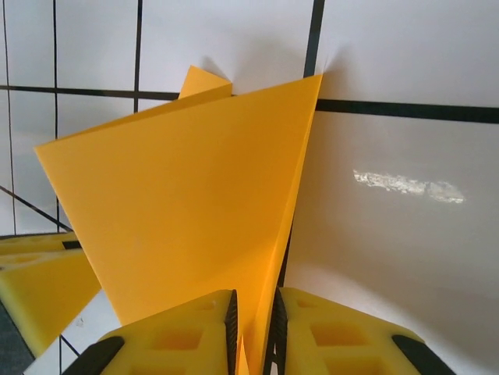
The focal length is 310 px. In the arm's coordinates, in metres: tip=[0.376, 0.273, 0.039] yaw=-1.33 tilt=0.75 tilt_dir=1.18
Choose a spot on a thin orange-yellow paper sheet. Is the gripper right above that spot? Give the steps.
Thin orange-yellow paper sheet: at (177, 197)
Going straight down, the gripper lands at: (299, 279)
Gap right in the picture ≈ -0.036 m
Gap up in the picture ≈ 0.031 m
Picture right, in the arm's axes = (cos(yaw), sin(yaw)) = (cos(-1.33), sin(-1.33)) = (0.238, -0.971)
Picture up, in the arm's axes = (-sin(yaw), cos(yaw)) = (0.971, 0.238)
Move = gap right * picture right + gap up * picture up = -0.036 * (0.238, -0.971) + 0.031 * (0.971, 0.238) = (0.022, 0.042) m
Goal = tip + move = (0.376, 0.273) + (0.022, 0.042) = (0.398, 0.315) m
Length of the move = sqrt(0.022^2 + 0.042^2) = 0.047 m
Lined up (within 0.02 m)? 0.047 >= 0.02, so no
